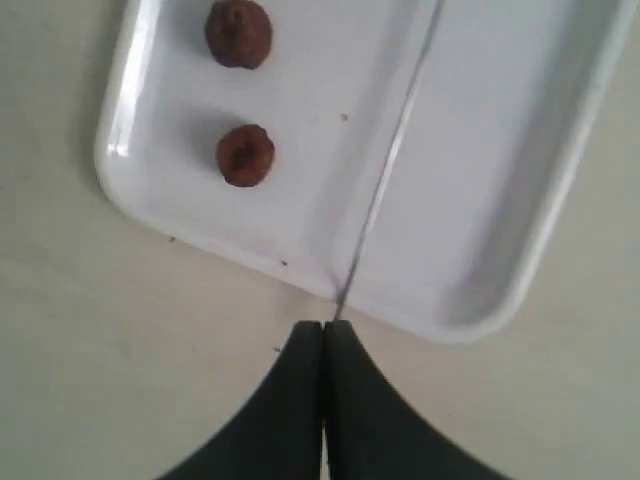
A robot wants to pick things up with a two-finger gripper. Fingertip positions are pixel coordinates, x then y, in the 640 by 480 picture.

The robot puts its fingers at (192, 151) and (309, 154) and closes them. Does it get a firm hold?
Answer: Yes

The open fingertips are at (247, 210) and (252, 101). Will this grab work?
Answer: Yes

